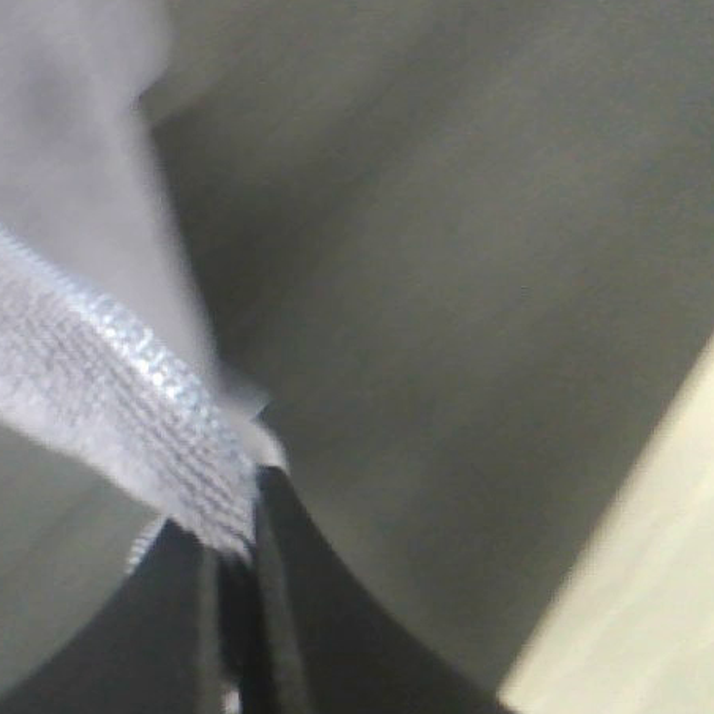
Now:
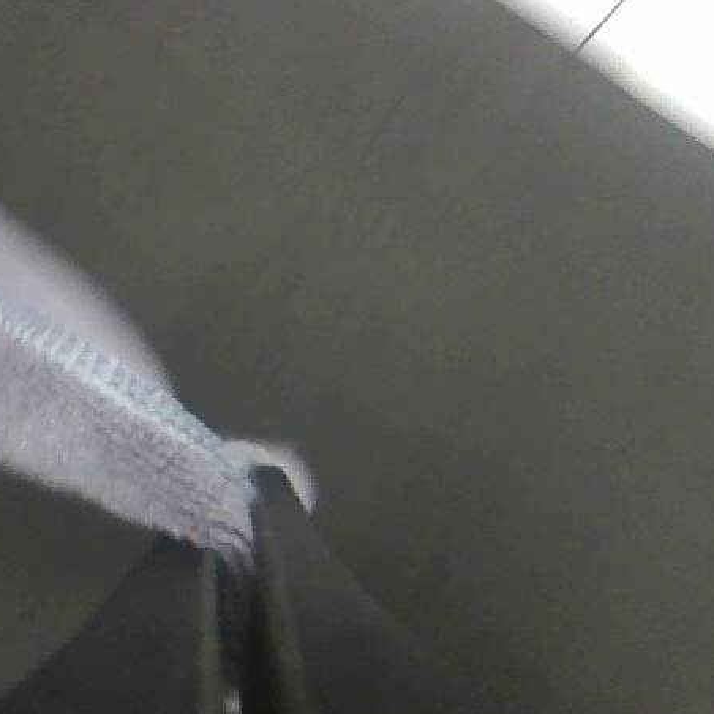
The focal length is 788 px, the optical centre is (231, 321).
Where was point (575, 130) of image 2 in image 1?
out of view
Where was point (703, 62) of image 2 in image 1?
out of view
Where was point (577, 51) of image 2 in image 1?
out of view
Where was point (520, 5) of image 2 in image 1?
out of view
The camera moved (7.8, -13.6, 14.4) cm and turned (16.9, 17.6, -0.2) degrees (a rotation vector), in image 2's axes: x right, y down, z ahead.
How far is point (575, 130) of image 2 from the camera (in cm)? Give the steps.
Match in image 1: out of view, so can't triangulate
Depth by eye ≈ 57.9 cm
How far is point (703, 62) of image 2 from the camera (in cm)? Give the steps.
Match in image 1: out of view, so can't triangulate
Depth by eye ≈ 58.1 cm
